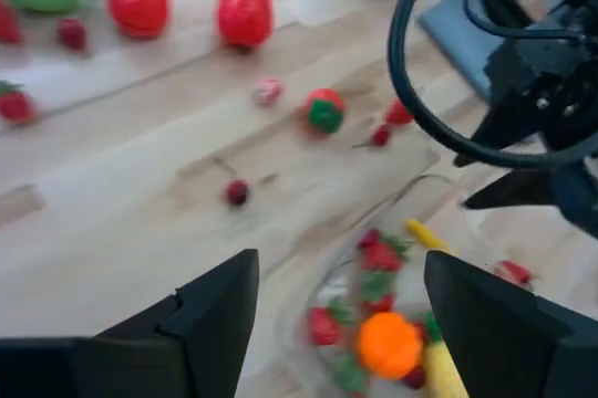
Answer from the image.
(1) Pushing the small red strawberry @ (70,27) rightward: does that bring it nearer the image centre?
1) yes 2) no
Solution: 1
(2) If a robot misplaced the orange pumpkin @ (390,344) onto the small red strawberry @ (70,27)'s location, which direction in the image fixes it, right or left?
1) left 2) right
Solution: 2
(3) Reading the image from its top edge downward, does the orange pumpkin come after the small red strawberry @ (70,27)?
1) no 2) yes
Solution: 2
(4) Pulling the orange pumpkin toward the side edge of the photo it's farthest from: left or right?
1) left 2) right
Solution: 1
